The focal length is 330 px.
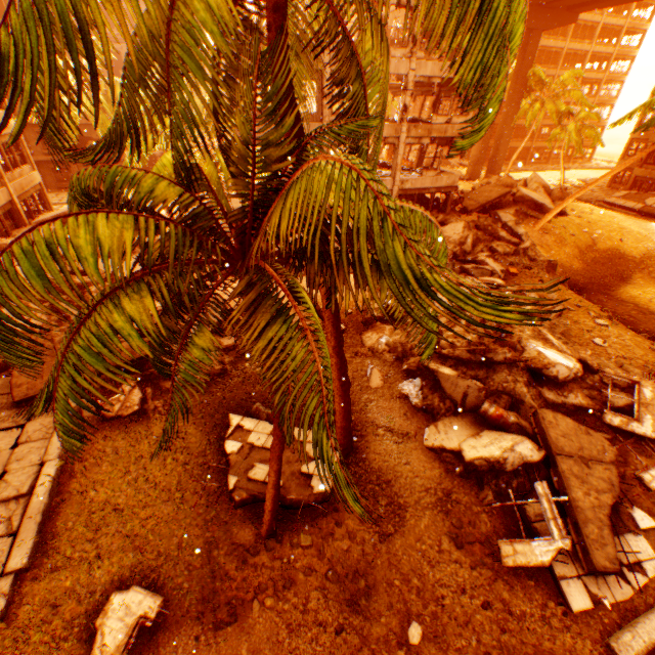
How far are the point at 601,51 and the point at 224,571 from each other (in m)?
73.6

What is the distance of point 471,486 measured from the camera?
884 cm

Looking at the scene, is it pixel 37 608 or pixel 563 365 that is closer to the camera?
pixel 37 608

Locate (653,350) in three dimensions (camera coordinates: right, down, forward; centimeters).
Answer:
(1307, 92, 1313)

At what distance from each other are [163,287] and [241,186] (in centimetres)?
110

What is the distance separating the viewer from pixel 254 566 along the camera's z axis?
7.23 metres

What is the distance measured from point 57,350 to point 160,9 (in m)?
10.9

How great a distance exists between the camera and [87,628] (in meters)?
6.18

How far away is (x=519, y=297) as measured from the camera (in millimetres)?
1285

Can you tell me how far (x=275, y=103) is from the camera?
8.91 ft

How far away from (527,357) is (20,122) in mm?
12292

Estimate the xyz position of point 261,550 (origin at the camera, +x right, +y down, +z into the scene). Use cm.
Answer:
(-151, 508, 748)

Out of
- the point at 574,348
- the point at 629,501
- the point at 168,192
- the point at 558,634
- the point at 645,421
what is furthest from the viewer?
the point at 574,348

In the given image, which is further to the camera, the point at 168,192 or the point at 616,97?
the point at 616,97

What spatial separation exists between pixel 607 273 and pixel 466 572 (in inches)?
1004

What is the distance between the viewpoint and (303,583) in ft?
23.0

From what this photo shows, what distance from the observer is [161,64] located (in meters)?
3.73

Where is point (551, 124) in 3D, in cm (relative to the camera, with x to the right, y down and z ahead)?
(3489, -3169, 5109)

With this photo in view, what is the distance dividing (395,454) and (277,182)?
8.66m

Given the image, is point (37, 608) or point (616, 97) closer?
point (37, 608)

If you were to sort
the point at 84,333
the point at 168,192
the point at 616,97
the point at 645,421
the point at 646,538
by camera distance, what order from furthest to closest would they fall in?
the point at 616,97, the point at 645,421, the point at 646,538, the point at 168,192, the point at 84,333

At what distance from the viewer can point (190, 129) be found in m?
3.22

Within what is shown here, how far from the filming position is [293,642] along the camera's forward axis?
251 inches
